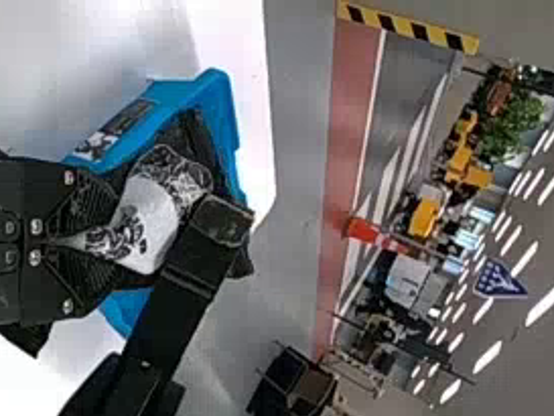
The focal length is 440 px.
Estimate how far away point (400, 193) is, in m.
7.399
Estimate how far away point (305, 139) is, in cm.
305.5
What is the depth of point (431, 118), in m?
6.716
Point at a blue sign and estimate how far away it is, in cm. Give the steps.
Pixel: (498, 285)
Edges: (501, 262), (501, 297)
Apparent size = 297 - 262 = 35 px
Real size ≈ 36.2 cm
Depth = focal length × real size / apparent size = 440 × 36.2 / 35 = 455.1 cm
